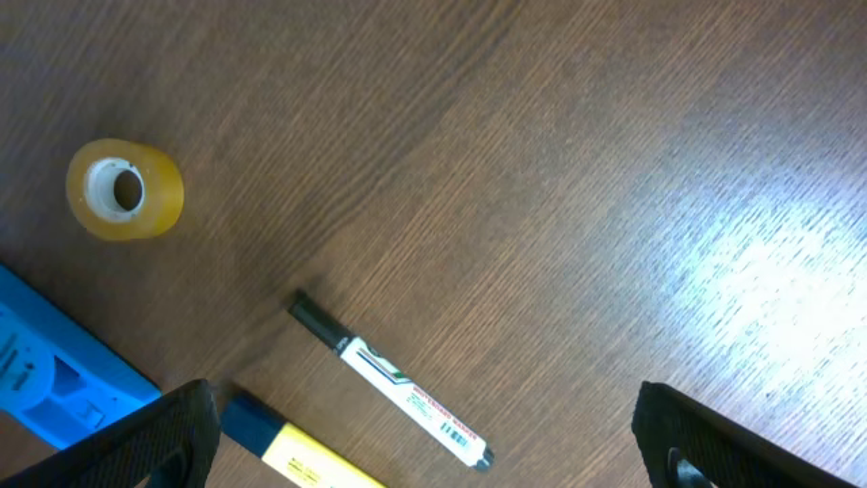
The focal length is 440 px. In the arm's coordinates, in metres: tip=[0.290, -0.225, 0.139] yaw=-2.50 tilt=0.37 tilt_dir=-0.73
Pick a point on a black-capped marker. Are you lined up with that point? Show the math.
Black-capped marker: pixel (450, 431)
Spot straight below the gripper: (451, 288)
Gap right in the picture ≈ 0.001 m
Gap up in the picture ≈ -0.074 m
Picture right, in the arm's axes = (cos(yaw), sin(yaw)) = (cos(-2.50), sin(-2.50)) = (-0.801, -0.598)
Picture up, in the arm's axes = (-sin(yaw), cos(yaw)) = (0.598, -0.801)
Move = gap right × picture right + gap up × picture up = 0.001 × (-0.801, -0.598) + (-0.074) × (0.598, -0.801) = (-0.045, 0.059) m
New position = tip + move = (0.290, -0.225) + (-0.045, 0.059) = (0.245, -0.166) m
Distance to move = √((-0.045)² + 0.059²) = 0.074 m
Lined up (within 0.02 m)? 0.074 ≥ 0.02, so no
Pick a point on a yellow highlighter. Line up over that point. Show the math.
Yellow highlighter: pixel (278, 442)
Spot straight below the gripper: (451, 288)
Gap right in the picture ≈ -0.094 m
Gap up in the picture ≈ -0.086 m
Picture right, in the arm's axes = (cos(yaw), sin(yaw)) = (cos(-2.50), sin(-2.50)) = (-0.801, -0.598)
Picture up, in the arm's axes = (-sin(yaw), cos(yaw)) = (0.598, -0.801)
Move = gap right × picture right + gap up × picture up = -0.094 × (-0.801, -0.598) + (-0.086) × (0.598, -0.801) = (0.024, 0.125) m
New position = tip + move = (0.290, -0.225) + (0.024, 0.125) = (0.314, -0.100) m
Distance to move = √(0.024² + 0.125²) = 0.127 m
Lined up before moving (within 0.02 m)? 0.127 ≥ 0.02, so no
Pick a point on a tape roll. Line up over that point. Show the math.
Tape roll: pixel (113, 161)
Spot straight below the gripper: (451, 288)
Gap right in the picture ≈ -0.183 m
Gap up in the picture ≈ 0.068 m
Picture right, in the arm's axes = (cos(yaw), sin(yaw)) = (cos(-2.50), sin(-2.50)) = (-0.801, -0.598)
Picture up, in the arm's axes = (-sin(yaw), cos(yaw)) = (0.598, -0.801)
Move = gap right × picture right + gap up × picture up = -0.183 × (-0.801, -0.598) + 0.068 × (0.598, -0.801) = (0.187, 0.055) m
New position = tip + move = (0.290, -0.225) + (0.187, 0.055) = (0.477, -0.170) m
Distance to move = √(0.187² + 0.055²) = 0.195 m
Lined up before moving (within 0.02 m)? 0.195 ≥ 0.02, so no
